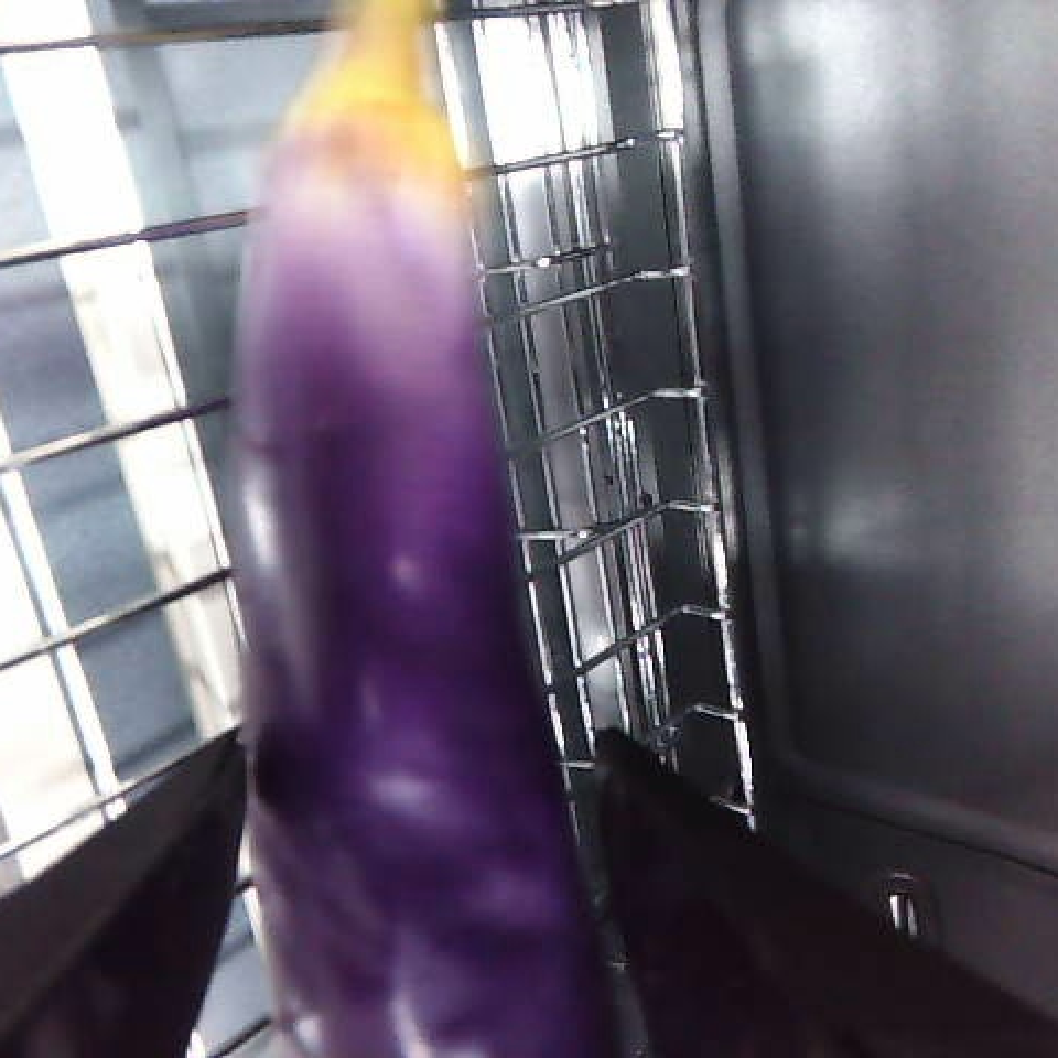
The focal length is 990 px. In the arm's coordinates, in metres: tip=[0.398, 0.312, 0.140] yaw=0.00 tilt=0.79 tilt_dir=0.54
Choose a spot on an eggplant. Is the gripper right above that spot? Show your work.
Eggplant: pixel (424, 893)
Spot straight below the gripper: (426, 764)
Gap right in the picture ~ -0.008 m
Gap up in the picture ~ -0.011 m
Picture right, in the arm's axes = (cos(yaw), sin(yaw)) = (cos(0.00), sin(0.00)) = (1.000, 0.000)
Picture up, in the arm's axes = (-sin(yaw), cos(yaw)) = (0.000, 1.000)
Move = gap right * picture right + gap up * picture up = -0.008 * (1.000, 0.000) + (-0.011) * (0.000, 1.000) = (-0.008, -0.011) m
New position = tip + move = (0.398, 0.312) + (-0.008, -0.011) = (0.390, 0.301) m
Distance to move = sqrt((-0.008)**2 + (-0.011)**2) = 0.014 m
Lined up (within 0.02 m)? 0.014 < 0.02, so yes
